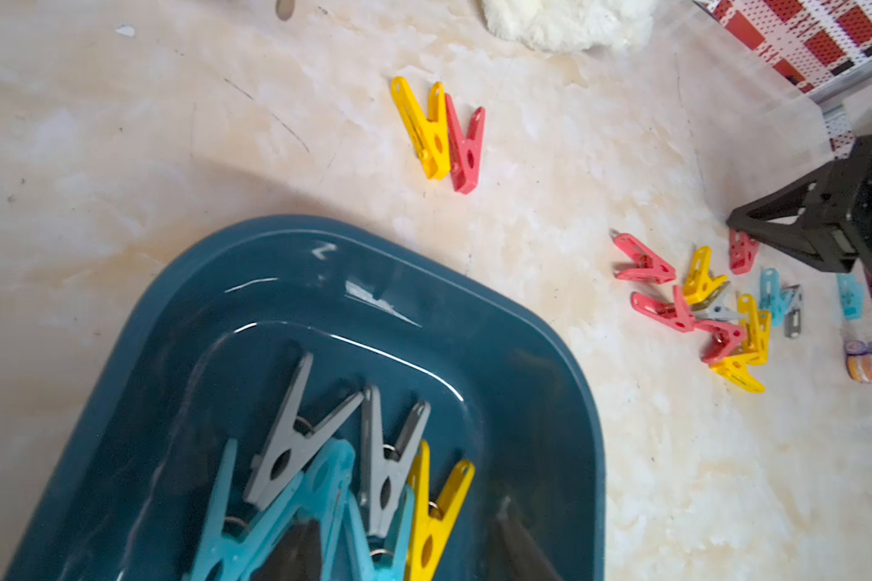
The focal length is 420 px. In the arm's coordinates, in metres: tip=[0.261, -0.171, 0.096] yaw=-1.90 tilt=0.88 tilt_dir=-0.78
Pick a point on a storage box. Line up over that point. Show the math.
Storage box: pixel (540, 358)
Spot straight below the gripper: (316, 507)
Offset right in the image ~ 0.076 m
Offset up in the image ~ 0.051 m
Image right, in the arm's axes = (cos(yaw), sin(yaw)) = (cos(-1.90), sin(-1.90)) = (-0.323, -0.946)
Image up, in the arm's axes = (-sin(yaw), cos(yaw)) = (0.946, -0.323)
Move = offset right * image right + offset up * image up = 0.076 * (-0.323, -0.946) + 0.051 * (0.946, -0.323) = (0.024, -0.088) m
Goal = tip + move = (0.261, -0.171) + (0.024, -0.088) = (0.285, -0.259) m
Length of the move = sqrt(0.024**2 + (-0.088)**2) = 0.091 m
Lined up before the move (within 0.02 m)? 0.091 >= 0.02, so no
